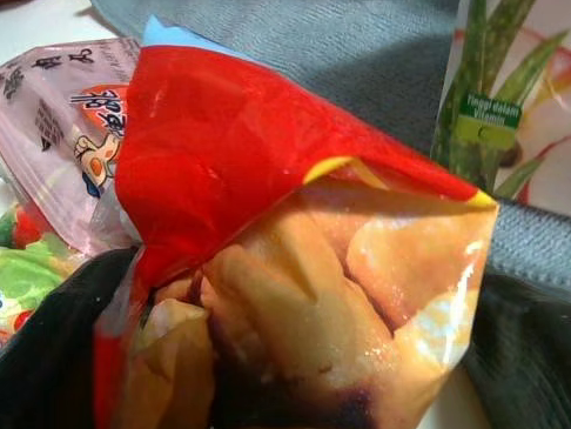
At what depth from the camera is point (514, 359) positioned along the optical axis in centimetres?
7.2

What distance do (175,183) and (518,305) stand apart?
0.174ft

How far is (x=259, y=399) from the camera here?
61 millimetres

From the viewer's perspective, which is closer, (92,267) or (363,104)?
(92,267)

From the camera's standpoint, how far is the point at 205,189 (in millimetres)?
66

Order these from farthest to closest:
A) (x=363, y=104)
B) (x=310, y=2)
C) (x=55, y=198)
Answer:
(x=310, y=2)
(x=363, y=104)
(x=55, y=198)

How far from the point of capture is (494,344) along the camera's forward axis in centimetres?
7.7

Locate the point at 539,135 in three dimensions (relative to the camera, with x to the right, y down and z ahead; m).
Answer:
(0.047, -0.014, 0.091)

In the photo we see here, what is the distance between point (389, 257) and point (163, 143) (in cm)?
3.6

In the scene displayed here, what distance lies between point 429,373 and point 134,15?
0.214 metres

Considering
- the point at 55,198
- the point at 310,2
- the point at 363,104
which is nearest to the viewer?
the point at 55,198

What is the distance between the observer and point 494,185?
10.3cm

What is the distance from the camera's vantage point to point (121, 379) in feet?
0.200

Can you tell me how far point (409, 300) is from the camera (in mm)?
65

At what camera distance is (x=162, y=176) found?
0.223 feet

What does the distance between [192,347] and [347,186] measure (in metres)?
0.030

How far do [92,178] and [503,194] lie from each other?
0.300ft

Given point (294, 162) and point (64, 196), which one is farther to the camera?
point (64, 196)

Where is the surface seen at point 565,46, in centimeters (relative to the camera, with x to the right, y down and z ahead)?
(4.5, -2.7, 8.0)

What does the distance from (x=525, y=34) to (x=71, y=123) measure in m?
0.100

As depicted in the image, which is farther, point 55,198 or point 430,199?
point 55,198

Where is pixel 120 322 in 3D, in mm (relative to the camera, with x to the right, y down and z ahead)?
(-24, 15, 67)

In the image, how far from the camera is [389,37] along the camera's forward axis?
0.165 meters
